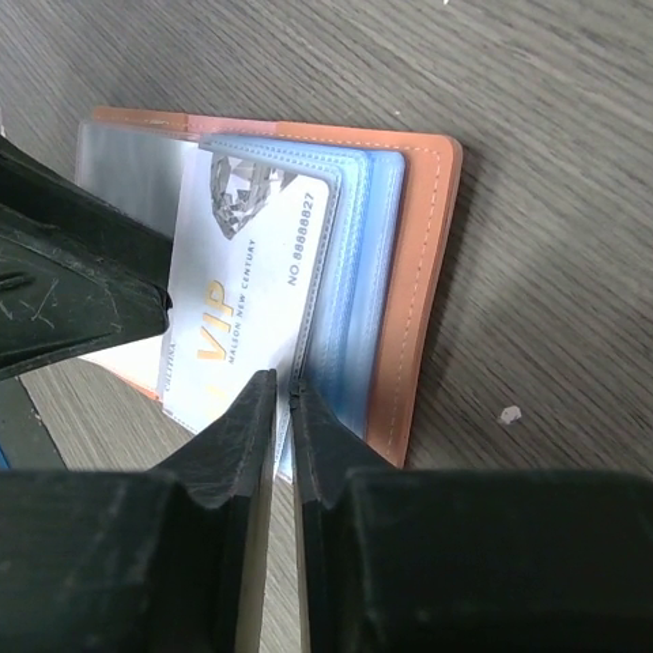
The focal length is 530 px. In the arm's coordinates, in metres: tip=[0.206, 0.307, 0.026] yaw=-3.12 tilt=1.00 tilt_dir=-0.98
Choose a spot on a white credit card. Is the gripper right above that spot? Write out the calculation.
White credit card: pixel (249, 230)
Spot straight below the gripper: (281, 390)
Offset right in the picture ≈ -0.010 m
Offset up in the picture ≈ 0.044 m
Picture right, in the arm's axes = (cos(yaw), sin(yaw)) = (cos(-3.12), sin(-3.12)) = (-1.000, -0.022)
Picture up, in the arm's axes = (-sin(yaw), cos(yaw)) = (0.022, -1.000)
Move = offset right × picture right + offset up × picture up = -0.010 × (-1.000, -0.022) + 0.044 × (0.022, -1.000) = (0.011, -0.044) m
New position = tip + move = (0.206, 0.307) + (0.011, -0.044) = (0.217, 0.263) m
Distance to move = √(0.011² + (-0.044)²) = 0.045 m
Lined up (within 0.02 m)? 0.045 ≥ 0.02, so no
